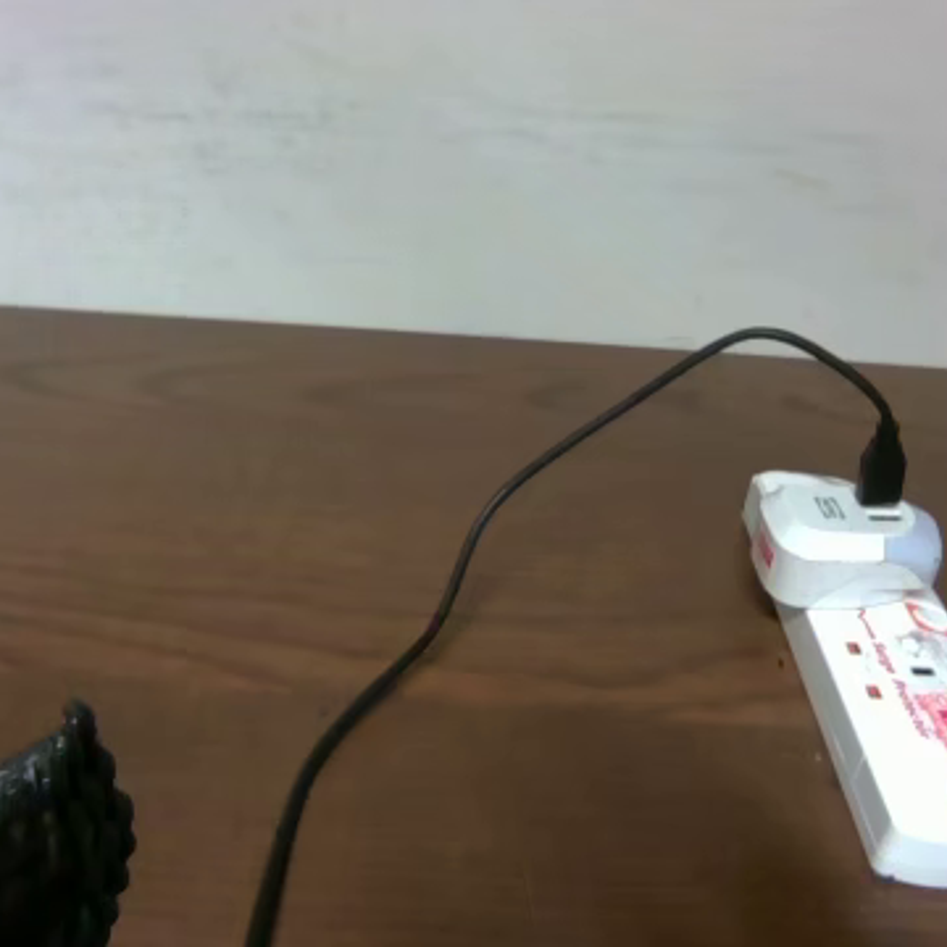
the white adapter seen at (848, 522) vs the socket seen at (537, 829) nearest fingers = the socket
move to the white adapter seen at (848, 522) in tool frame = right: 0.129 m, then down: 0.086 m, then forward: 0.224 m
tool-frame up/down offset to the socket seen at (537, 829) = down: 0.150 m
